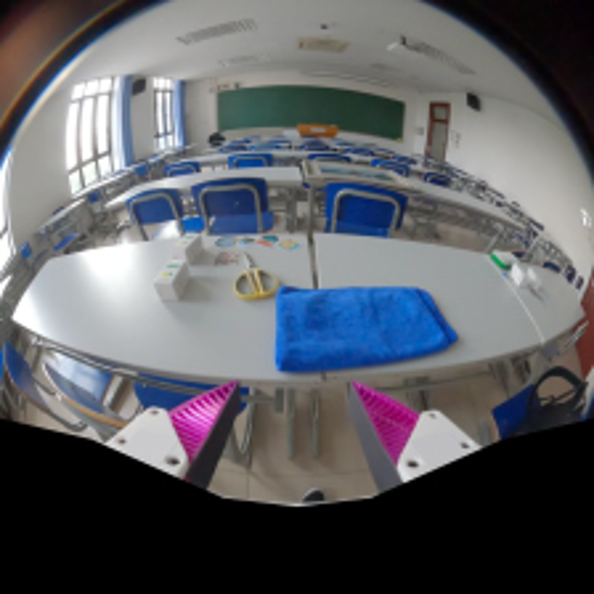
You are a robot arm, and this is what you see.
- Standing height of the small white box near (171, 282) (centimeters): 4.4
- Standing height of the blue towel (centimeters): 2.5
